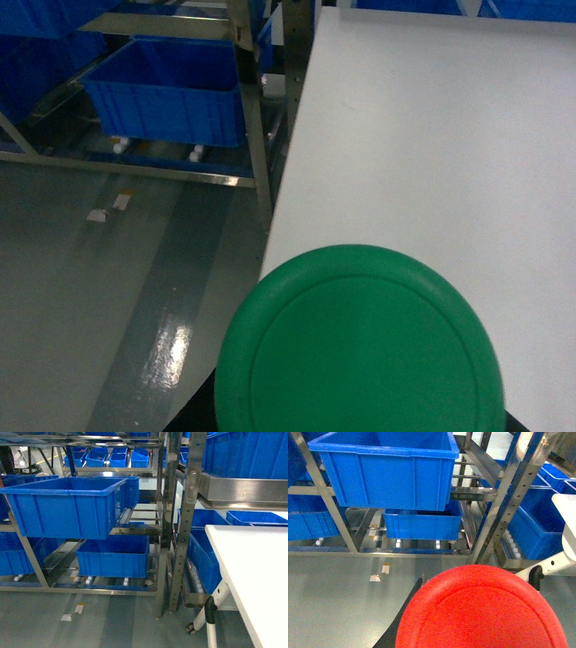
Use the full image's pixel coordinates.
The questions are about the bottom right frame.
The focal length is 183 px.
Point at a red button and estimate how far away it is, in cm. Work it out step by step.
Position in the image: (481, 609)
Edge pixels: (407, 606), (550, 606)
Span in pixels = 550 - 407 = 143 px
Physical span ~ 6.9 cm
Distance from the camera = focal length * physical span / span in pixels = 183 * 6.9 / 143 = 8.8 cm
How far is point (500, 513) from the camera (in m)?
0.833
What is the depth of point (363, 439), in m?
0.702
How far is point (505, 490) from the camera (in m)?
0.672
